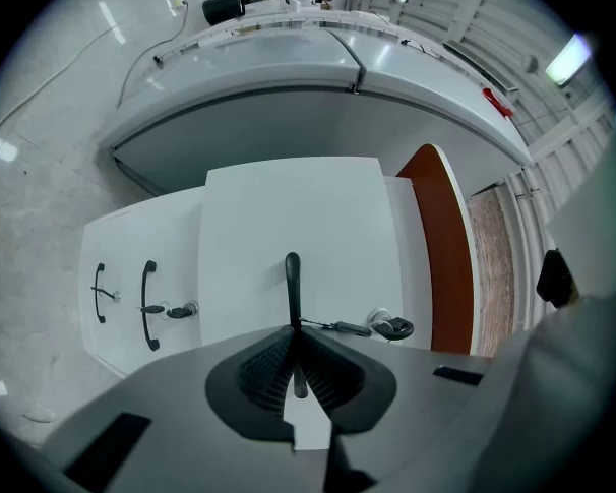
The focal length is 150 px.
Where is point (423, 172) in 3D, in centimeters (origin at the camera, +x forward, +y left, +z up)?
(16.6, -15.3, 9.9)

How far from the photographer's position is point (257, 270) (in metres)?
0.125

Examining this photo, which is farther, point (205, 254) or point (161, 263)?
point (161, 263)

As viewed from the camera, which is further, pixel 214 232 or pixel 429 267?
pixel 429 267

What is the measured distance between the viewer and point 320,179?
140 millimetres

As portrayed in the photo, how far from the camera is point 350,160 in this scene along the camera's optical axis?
0.472ft

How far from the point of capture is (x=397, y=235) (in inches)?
6.76

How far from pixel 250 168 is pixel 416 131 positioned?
1.465 ft

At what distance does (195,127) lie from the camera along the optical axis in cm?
25.1

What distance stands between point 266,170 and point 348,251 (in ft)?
0.355

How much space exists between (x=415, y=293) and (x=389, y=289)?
0.066m

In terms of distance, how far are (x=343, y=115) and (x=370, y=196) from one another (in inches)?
11.19

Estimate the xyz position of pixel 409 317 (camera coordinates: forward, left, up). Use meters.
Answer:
(0.153, -0.120, -0.083)

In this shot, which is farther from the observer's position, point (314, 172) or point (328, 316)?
point (314, 172)

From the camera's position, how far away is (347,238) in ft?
0.435

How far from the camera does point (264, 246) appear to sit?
128 mm

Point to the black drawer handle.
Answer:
(294, 279)

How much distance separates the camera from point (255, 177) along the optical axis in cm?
13.4
